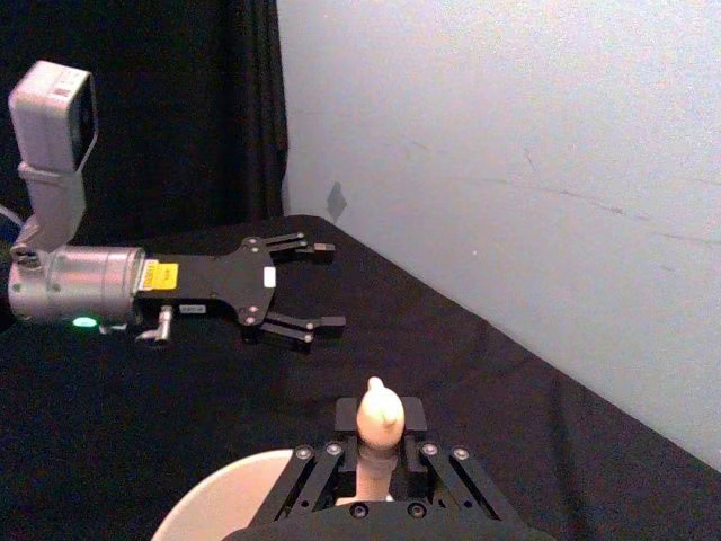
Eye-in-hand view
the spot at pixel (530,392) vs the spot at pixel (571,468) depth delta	3.0 inches
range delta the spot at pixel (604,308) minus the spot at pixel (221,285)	3.4 inches
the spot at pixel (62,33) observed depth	28.0 inches
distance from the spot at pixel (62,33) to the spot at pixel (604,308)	34.5 inches
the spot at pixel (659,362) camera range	15.0 inches
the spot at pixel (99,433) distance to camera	14.2 inches
